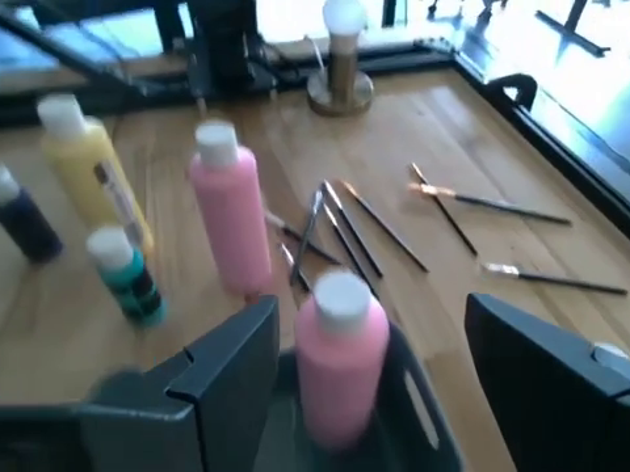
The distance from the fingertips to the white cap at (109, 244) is 10.5 inches.
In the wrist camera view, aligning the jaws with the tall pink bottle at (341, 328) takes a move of 0.4 inches to the left and 2.1 inches down.
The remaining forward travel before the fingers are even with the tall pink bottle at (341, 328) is 3.0 inches.
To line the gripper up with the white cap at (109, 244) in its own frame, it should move 7.1 inches to the left and 2.3 inches down.
